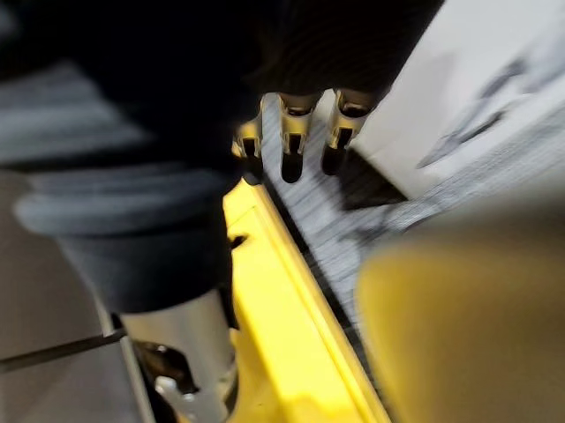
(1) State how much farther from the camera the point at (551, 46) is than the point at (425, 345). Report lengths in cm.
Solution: 11.8 centimetres
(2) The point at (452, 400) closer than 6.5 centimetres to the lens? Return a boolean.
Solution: false
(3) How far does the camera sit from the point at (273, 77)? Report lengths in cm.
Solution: 6.3 centimetres
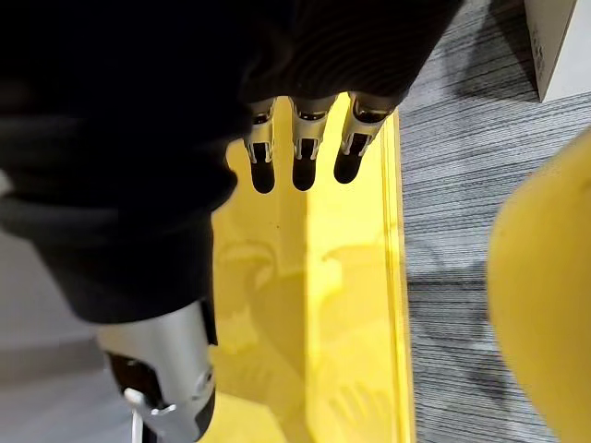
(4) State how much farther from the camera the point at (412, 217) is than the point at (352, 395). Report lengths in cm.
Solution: 19.1 centimetres
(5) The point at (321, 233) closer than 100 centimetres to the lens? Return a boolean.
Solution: true
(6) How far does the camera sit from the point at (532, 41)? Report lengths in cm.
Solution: 49.3 centimetres
